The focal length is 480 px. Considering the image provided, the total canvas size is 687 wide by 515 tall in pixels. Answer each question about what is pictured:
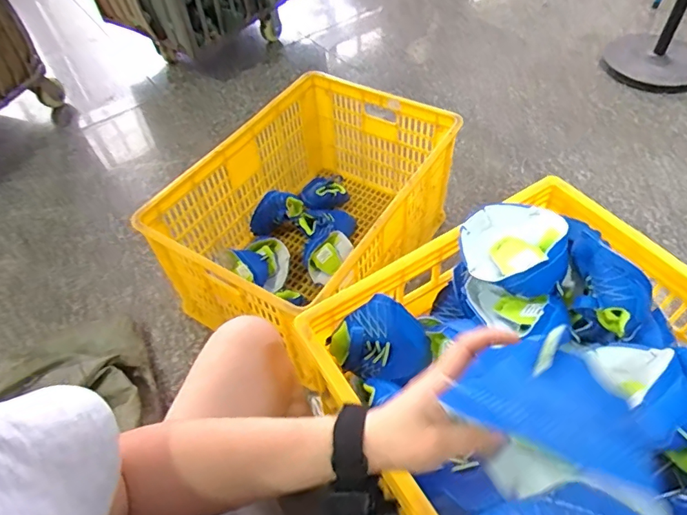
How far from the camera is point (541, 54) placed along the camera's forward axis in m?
1.711

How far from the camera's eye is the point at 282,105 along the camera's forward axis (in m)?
1.130

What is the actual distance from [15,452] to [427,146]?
1050 millimetres

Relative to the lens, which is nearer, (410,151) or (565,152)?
(410,151)

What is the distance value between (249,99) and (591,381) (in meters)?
1.587

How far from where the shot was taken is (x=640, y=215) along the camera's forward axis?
1241 millimetres

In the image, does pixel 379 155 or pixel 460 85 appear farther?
pixel 460 85

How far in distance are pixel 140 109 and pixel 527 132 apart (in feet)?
4.421

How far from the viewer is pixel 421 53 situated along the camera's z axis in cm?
175.1

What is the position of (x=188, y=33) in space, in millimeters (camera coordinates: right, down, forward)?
(-509, -733, 1584)

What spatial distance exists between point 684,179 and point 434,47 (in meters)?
0.931

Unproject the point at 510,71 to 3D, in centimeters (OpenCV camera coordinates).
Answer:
(56.7, -63.3, 164.3)

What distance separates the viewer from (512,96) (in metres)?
1.574

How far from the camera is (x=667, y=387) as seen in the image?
0.515 m

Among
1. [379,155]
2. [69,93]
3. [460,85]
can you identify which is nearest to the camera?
[379,155]

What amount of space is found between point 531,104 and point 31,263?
1.543 metres

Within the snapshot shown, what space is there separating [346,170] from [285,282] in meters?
0.420

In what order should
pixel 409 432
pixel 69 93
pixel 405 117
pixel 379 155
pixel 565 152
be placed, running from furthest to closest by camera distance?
pixel 69 93
pixel 565 152
pixel 379 155
pixel 405 117
pixel 409 432

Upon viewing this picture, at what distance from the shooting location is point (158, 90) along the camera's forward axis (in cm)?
183.2

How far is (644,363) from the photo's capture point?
1.907ft

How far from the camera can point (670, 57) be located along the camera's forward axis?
1.595 metres

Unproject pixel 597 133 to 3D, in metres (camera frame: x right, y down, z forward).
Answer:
(0.765, -0.374, 1.456)

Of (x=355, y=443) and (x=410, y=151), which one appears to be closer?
(x=355, y=443)
